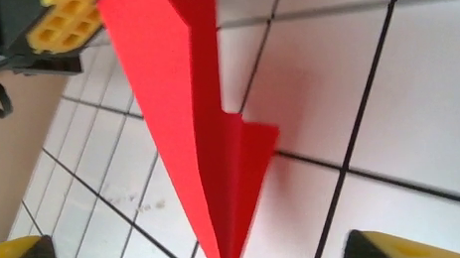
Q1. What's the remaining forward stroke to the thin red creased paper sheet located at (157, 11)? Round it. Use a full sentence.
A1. Along where the gripper points, the separation between its tips and the thin red creased paper sheet is 12 cm.

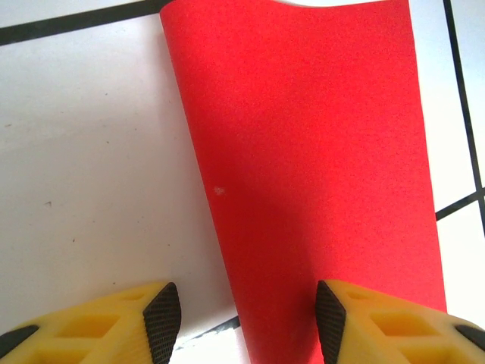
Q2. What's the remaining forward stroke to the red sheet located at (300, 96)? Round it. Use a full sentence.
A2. Along where the gripper points, the separation between its tips and the red sheet is 3 cm.

